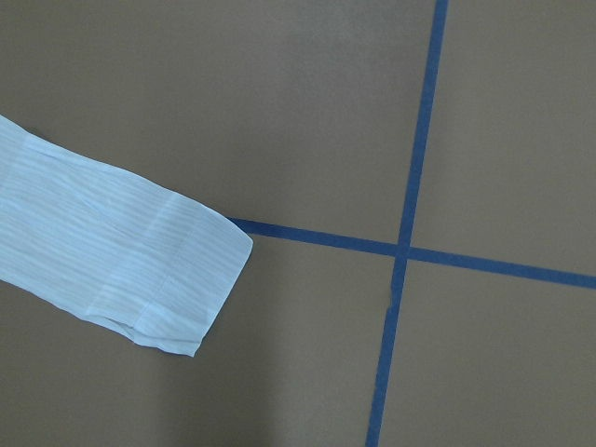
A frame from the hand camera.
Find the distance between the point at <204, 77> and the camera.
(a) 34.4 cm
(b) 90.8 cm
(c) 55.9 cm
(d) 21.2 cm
(a) 34.4 cm
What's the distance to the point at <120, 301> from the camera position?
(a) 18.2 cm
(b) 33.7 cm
(b) 33.7 cm
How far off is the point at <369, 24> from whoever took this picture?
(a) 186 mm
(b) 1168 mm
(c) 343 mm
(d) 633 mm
(c) 343 mm
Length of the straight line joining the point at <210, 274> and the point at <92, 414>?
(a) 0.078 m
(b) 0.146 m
(b) 0.146 m
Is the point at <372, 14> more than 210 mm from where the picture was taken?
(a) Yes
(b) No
(a) Yes
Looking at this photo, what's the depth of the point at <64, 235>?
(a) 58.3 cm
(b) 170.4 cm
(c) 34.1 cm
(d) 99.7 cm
(c) 34.1 cm
